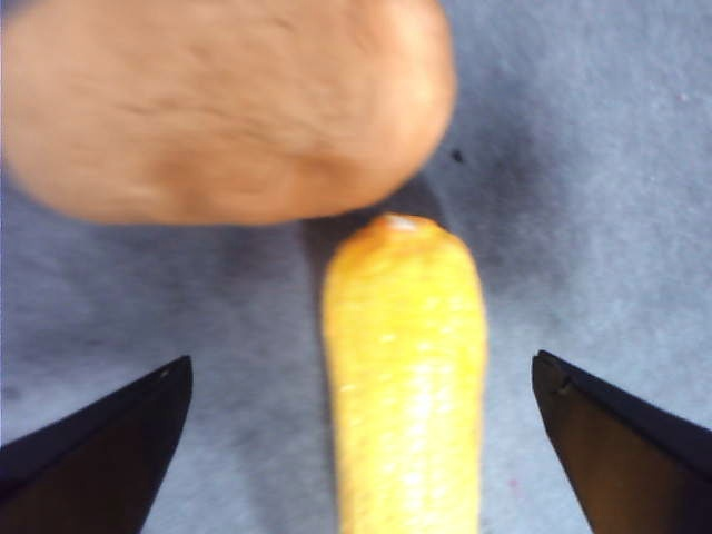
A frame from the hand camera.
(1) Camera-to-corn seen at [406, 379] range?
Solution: 12.1 centimetres
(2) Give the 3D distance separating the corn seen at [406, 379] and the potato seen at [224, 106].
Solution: 7.3 centimetres
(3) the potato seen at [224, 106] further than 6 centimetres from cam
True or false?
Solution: true
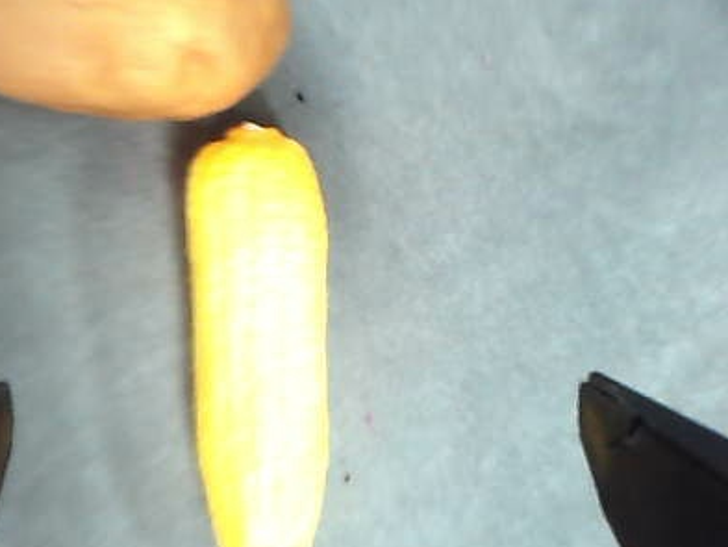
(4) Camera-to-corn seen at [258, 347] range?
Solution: 23.8 centimetres
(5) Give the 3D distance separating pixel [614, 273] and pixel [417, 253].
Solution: 7.6 centimetres
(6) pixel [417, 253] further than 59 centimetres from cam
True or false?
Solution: false
